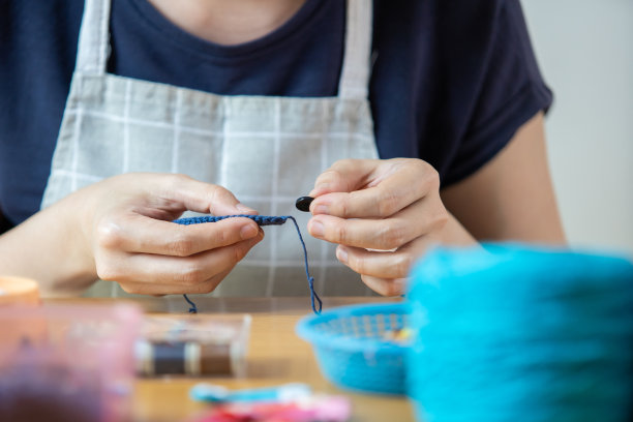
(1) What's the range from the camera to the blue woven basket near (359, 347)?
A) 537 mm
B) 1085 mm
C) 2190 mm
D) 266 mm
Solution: A) 537 mm
